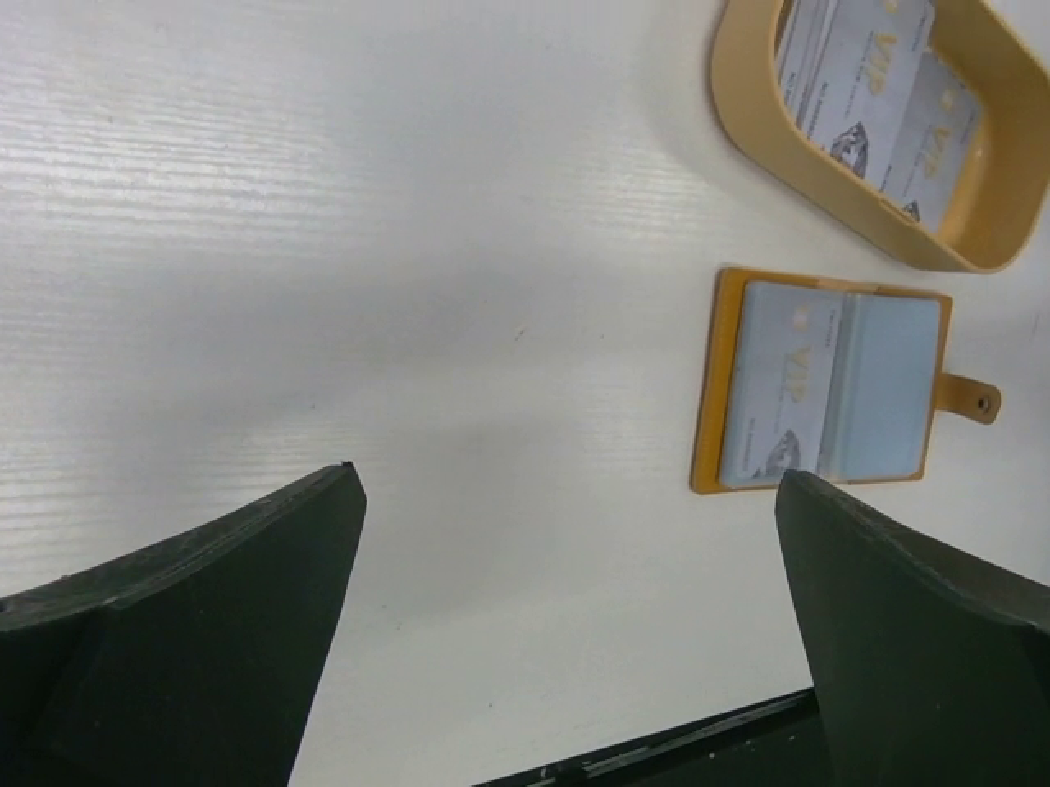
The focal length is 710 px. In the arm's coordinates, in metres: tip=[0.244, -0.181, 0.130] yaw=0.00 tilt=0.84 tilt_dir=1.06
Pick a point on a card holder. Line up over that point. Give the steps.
Card holder: at (827, 384)
Going straight down, the gripper lands at: (418, 390)
Offset right in the image ≈ 0.196 m
Offset up in the image ≈ -0.011 m
Image right, in the arm's axes = (cos(yaw), sin(yaw)) = (cos(0.00), sin(0.00)) = (1.000, 0.000)
Image up, in the arm's axes = (-sin(yaw), cos(yaw)) = (0.000, 1.000)
Move = offset right × image right + offset up × image up = 0.196 × (1.000, 0.000) + (-0.011) × (0.000, 1.000) = (0.196, -0.011) m
Target = tip + move = (0.244, -0.181) + (0.196, -0.011) = (0.440, -0.192) m
Distance to move = √(0.196² + (-0.011)²) = 0.196 m
Lined up already (within 0.02 m)? 0.196 ≥ 0.02, so no
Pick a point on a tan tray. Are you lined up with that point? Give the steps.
Tan tray: at (1011, 163)
Going straight down, the gripper lands at: (418, 390)
Offset right in the image ≈ 0.305 m
Offset up in the image ≈ 0.099 m
Image right, in the arm's axes = (cos(yaw), sin(yaw)) = (cos(0.00), sin(0.00)) = (1.000, 0.000)
Image up, in the arm's axes = (-sin(yaw), cos(yaw)) = (0.000, 1.000)
Move = offset right × image right + offset up × image up = 0.305 × (1.000, 0.000) + 0.099 × (0.000, 1.000) = (0.305, 0.099) m
Target = tip + move = (0.244, -0.181) + (0.305, 0.099) = (0.549, -0.082) m
Distance to move = √(0.305² + 0.099²) = 0.321 m
Lined up (within 0.02 m)? 0.321 ≥ 0.02, so no
